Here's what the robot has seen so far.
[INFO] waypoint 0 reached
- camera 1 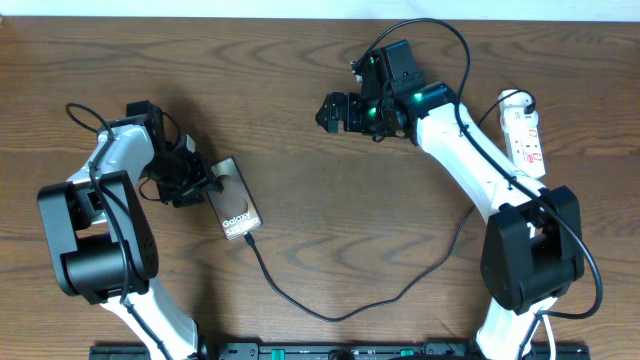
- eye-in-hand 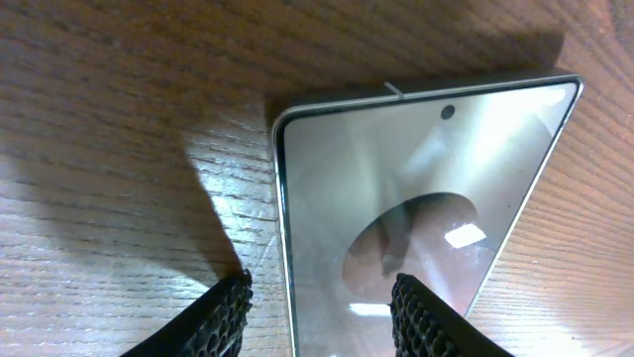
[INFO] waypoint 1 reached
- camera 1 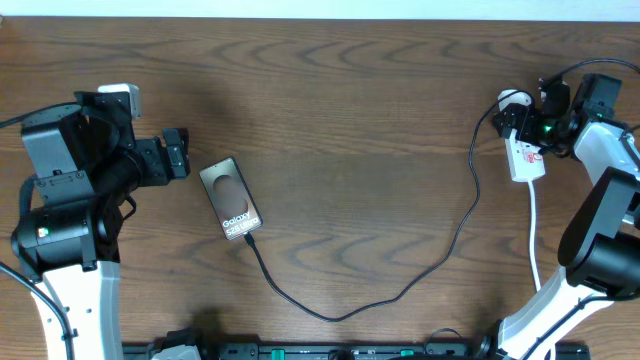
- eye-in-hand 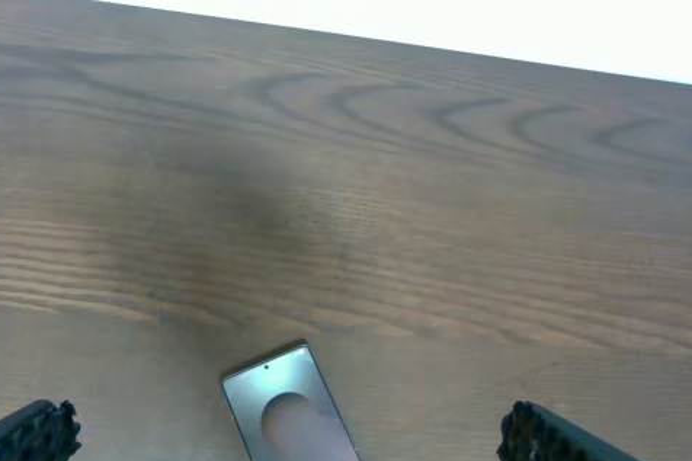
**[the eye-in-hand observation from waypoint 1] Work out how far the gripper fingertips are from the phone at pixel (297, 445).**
0.281 metres

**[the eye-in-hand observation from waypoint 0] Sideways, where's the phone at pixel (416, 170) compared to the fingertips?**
0.025 metres to the right

